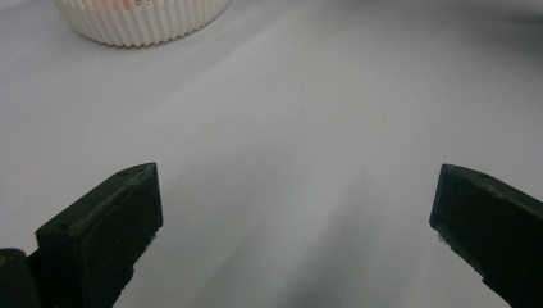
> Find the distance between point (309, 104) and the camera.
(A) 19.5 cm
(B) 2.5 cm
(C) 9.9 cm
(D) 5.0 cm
A
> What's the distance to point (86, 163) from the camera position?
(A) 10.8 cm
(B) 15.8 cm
B
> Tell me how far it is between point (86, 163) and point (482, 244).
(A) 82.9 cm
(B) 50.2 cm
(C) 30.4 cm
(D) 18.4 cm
D
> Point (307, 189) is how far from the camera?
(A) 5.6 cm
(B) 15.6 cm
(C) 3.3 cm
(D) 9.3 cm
B
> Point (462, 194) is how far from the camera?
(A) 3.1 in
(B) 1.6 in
A
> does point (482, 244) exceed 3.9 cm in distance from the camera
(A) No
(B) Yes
B
